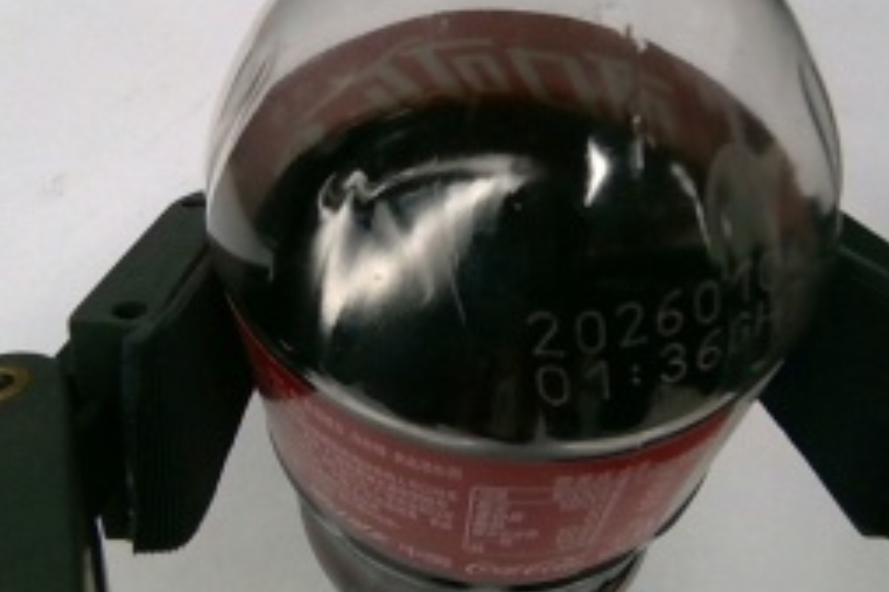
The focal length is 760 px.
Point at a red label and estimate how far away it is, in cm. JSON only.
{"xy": [484, 520], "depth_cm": 7.7}
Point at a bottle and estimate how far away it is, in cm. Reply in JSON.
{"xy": [526, 155], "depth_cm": 6.9}
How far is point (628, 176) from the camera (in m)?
0.069
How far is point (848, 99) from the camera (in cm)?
30.8
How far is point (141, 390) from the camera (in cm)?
7.6
